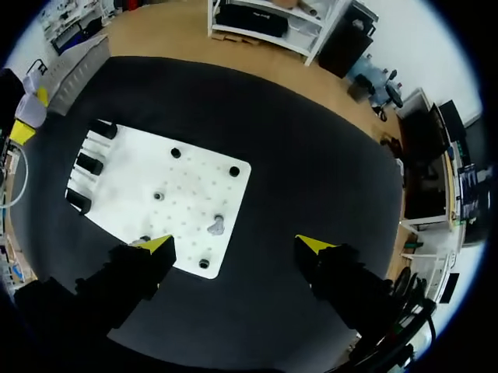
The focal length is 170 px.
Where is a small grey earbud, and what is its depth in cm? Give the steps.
Pixel: (215, 227)
Edge pixels: (212, 235), (223, 218)
Span in pixels = sqrt((223 - 212)^2 + (235 - 218)^2) = 20 px
Physical span: about 2.1 cm
Distance = focal length * physical span / span in pixels = 170 * 2.1 / 20 = 17.9 cm
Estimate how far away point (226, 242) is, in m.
0.19
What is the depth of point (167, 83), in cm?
24.0
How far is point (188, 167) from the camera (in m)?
0.21
